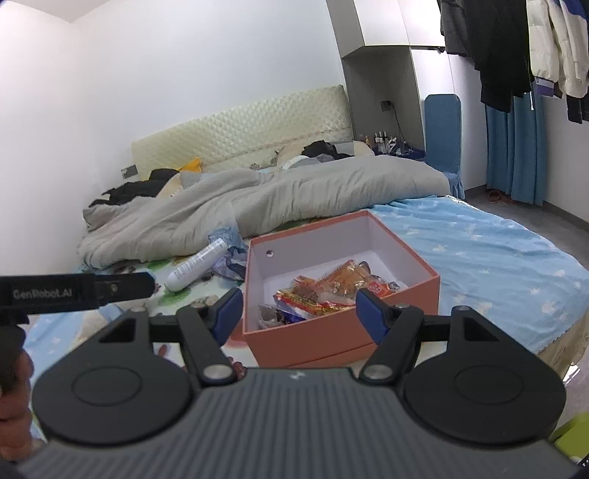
Question: What's the depth to the spot at pixel (164,304) in metres?
Answer: 0.67

Question: I want to know how far the spot at pixel (495,55) is from the camera. Use metres.
Answer: 0.82

Question: what is distance of the spot at pixel (292,182) to the camera
Use metres.
Answer: 1.00

Question: The spot at pixel (292,182) from the spot at pixel (495,55), distance in metres?
Answer: 1.14

Question: what is distance of the spot at pixel (222,108) to the camera
Use metres.
Answer: 2.00

Question: Can you tell how far the spot at pixel (286,12) is from the camera in metres?
Answer: 1.76

Question: Let me know the depth of the spot at pixel (408,133). Use metres.
Answer: 1.98

